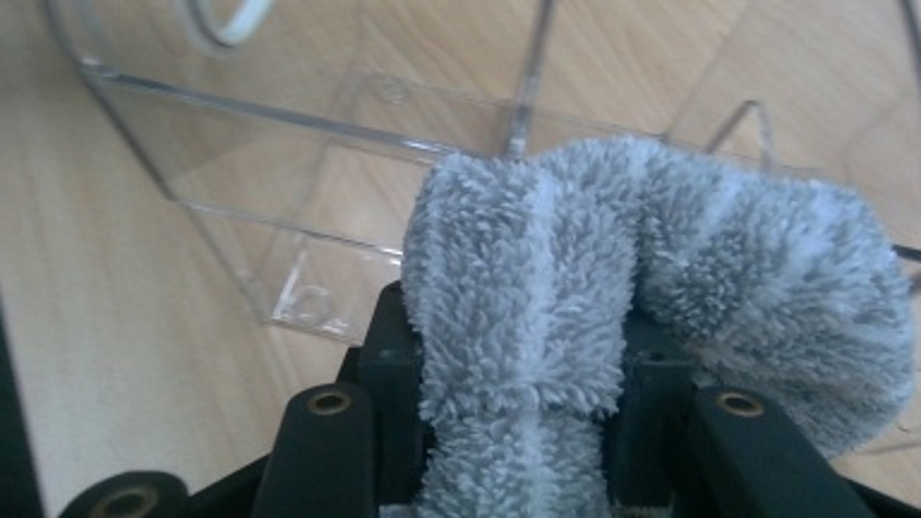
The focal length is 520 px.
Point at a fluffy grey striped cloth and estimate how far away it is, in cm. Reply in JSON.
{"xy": [617, 276], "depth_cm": 8.1}
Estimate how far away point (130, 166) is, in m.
0.233
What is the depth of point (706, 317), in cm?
8.3
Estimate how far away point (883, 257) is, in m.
0.080
